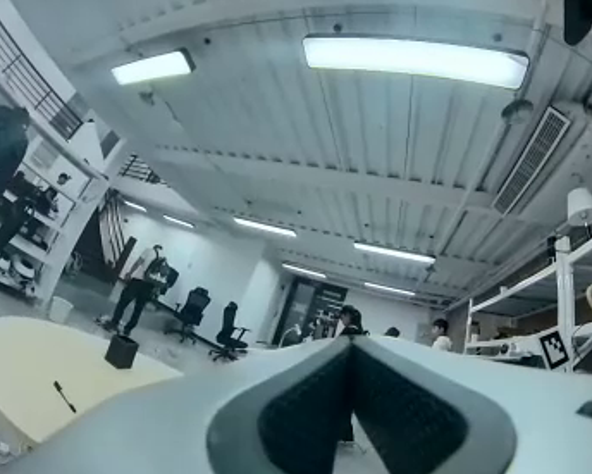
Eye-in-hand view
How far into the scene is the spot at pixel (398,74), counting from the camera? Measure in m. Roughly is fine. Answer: That's 1.49 metres.
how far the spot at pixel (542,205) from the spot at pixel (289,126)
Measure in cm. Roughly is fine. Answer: About 249 centimetres, straight-line.
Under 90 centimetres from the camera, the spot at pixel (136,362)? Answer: no
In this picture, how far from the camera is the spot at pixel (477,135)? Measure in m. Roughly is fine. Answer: Roughly 1.65 metres from the viewpoint.
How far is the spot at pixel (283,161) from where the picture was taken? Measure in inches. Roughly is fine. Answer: About 122 inches.
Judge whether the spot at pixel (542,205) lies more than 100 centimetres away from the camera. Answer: yes
